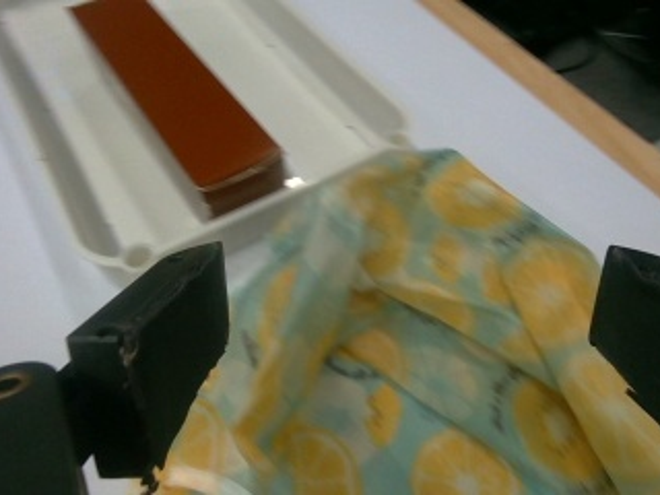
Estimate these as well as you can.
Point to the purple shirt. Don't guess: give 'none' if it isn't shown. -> none
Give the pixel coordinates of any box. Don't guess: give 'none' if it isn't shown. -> (176,93)
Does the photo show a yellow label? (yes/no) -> no
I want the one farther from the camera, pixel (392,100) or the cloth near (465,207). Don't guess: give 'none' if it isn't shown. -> pixel (392,100)
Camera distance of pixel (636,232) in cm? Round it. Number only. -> 30
